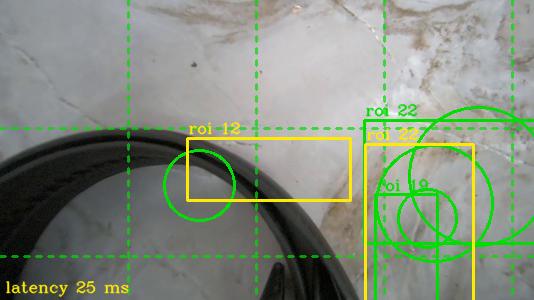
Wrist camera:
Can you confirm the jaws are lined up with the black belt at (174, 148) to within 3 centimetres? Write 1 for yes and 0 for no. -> 0
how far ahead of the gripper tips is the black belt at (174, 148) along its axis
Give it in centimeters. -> 1.9 centimetres ahead.
